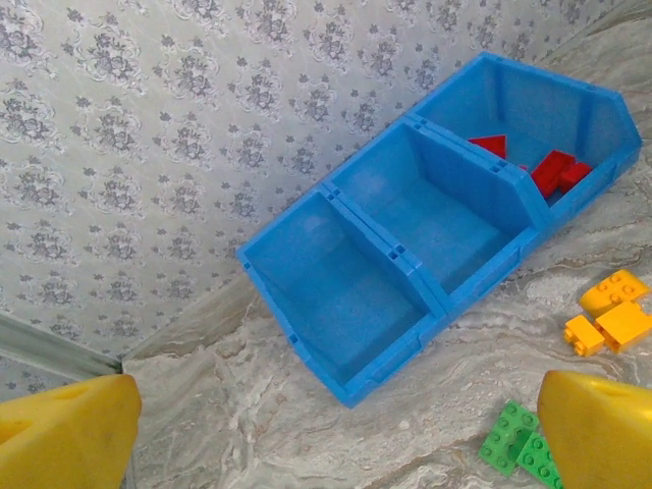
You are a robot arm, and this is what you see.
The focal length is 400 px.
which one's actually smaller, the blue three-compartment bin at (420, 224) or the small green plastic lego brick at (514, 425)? the small green plastic lego brick
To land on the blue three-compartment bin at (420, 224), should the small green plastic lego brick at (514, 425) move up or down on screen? up
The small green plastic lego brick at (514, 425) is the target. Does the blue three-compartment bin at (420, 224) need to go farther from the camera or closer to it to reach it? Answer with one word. closer
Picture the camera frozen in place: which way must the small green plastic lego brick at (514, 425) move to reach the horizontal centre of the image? left
